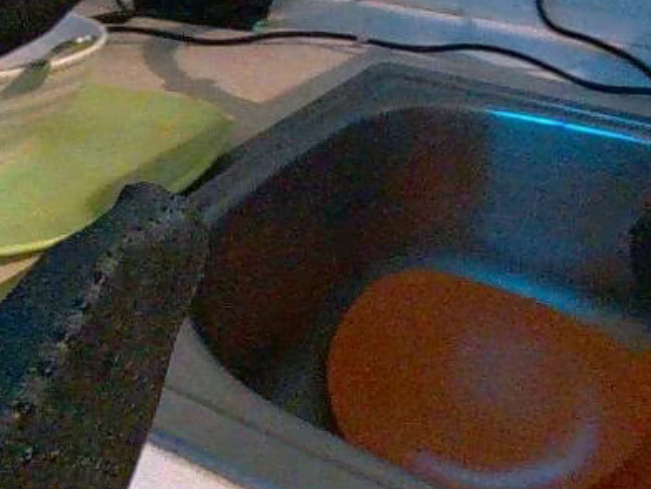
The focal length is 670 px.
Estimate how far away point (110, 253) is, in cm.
7.6
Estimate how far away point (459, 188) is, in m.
0.535
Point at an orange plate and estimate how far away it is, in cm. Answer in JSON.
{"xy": [470, 385], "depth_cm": 45.1}
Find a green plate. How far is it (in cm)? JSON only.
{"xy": [117, 138], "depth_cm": 41.1}
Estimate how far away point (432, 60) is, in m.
0.591
